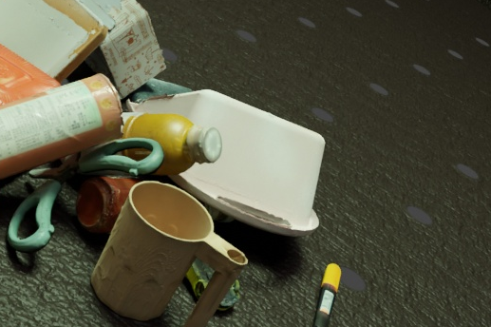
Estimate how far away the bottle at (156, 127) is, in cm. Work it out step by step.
Opposite edges: (72, 156), (213, 163)
Actual size across the view ~ 14.9 cm
Size in pixels = sqrt((213 - 72)**2 + (163 - 156)**2) = 141 px
Focal length ~ 870 px
Distance = focal length * actual size / size in pixels = 870 * 14.9 / 141 = 91.9 cm
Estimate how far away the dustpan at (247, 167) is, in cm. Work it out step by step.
Opposite edges: (132, 113), (317, 188)
Actual size across the view ~ 23.8 cm
Size in pixels = sqrt((317 - 132)**2 + (188 - 113)**2) = 200 px
Distance = focal length * actual size / size in pixels = 870 * 23.8 / 200 = 103.5 cm
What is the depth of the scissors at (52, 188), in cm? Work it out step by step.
Opposite edges: (6, 241), (154, 139)
Actual size across the view ~ 17.4 cm
Size in pixels = sqrt((154 - 6)**2 + (241 - 139)**2) = 180 px
Distance = focal length * actual size / size in pixels = 870 * 17.4 / 180 = 84.1 cm
